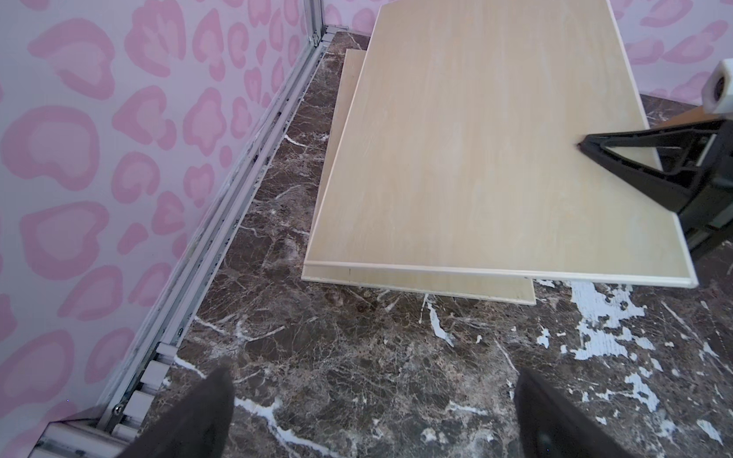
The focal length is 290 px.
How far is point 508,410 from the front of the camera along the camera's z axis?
32.6cm

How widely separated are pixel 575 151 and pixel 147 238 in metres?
0.47

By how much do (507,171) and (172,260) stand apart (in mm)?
437

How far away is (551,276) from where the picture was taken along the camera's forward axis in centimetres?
20.8

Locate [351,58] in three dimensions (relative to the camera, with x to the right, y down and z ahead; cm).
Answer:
(-2.9, -31.2, 56.1)

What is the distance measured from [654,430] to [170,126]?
0.64 metres

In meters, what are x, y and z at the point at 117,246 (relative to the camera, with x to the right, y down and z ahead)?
(-0.275, 0.017, 0.333)

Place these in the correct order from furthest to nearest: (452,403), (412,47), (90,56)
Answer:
(412,47)
(452,403)
(90,56)

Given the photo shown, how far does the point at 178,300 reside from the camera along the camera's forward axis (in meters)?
0.40

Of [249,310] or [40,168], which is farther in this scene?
[249,310]

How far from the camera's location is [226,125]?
461 mm

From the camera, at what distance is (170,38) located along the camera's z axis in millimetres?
330

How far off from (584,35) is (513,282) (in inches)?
10.57

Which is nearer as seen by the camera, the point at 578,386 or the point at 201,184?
the point at 578,386

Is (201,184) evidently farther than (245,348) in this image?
Yes

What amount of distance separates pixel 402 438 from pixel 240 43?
539 mm

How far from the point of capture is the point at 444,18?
409mm

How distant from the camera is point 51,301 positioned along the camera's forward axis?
11.17 inches

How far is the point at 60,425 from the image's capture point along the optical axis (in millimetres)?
312

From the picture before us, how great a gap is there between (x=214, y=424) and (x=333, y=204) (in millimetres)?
263

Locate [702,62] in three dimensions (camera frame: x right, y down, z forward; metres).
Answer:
(0.632, -0.294, 0.526)

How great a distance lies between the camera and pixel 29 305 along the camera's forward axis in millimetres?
267

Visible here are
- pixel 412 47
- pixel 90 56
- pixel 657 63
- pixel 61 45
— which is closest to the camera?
pixel 61 45
